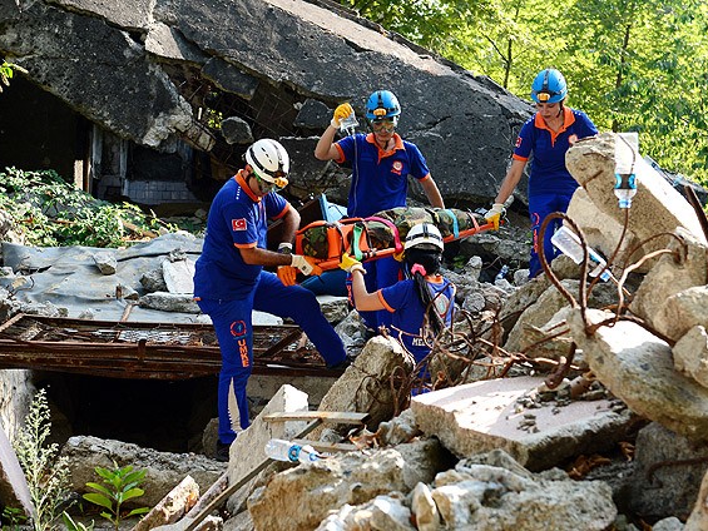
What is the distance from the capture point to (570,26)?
1804cm

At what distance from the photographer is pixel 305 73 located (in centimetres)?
1185

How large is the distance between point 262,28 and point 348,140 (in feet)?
15.0

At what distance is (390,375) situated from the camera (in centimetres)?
488

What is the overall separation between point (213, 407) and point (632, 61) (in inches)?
432

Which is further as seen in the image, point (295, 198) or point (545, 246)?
point (295, 198)

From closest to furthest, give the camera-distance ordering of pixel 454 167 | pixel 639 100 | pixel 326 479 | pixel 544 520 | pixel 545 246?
pixel 544 520 < pixel 326 479 < pixel 545 246 < pixel 454 167 < pixel 639 100

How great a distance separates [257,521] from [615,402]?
1.22m

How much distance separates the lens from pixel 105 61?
465 inches

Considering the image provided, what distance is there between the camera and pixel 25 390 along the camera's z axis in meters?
7.59

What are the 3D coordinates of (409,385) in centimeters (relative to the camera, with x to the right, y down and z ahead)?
(23, 49, 476)

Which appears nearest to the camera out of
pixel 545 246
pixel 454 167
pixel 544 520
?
pixel 544 520

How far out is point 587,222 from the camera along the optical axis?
5.91m

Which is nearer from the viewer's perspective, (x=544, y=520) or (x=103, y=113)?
(x=544, y=520)

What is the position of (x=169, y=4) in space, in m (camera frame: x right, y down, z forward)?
(-1.91, -2.70, 11.92)

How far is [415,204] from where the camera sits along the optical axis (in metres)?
11.3

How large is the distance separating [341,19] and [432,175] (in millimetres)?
2535

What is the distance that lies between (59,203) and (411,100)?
3.80 metres

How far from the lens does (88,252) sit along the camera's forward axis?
32.8 ft

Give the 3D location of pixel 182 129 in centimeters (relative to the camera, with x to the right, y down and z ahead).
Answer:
(-184, -145, 1232)

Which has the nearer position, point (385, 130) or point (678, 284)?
point (678, 284)

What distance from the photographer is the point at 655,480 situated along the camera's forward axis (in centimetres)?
336

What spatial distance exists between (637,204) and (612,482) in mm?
1647
